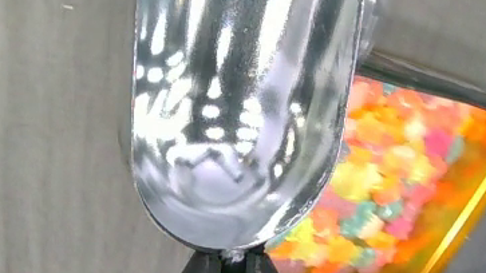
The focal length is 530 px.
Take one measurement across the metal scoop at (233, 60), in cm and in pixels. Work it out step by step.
True size: about 5.3 cm
Endpoints: (135, 56), (353, 67)
Size in pixels = sqrt((353 - 135)^2 + (67 - 56)^2) = 218 px
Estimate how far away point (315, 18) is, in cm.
12.3
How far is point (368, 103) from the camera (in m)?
0.305
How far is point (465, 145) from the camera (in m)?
0.364
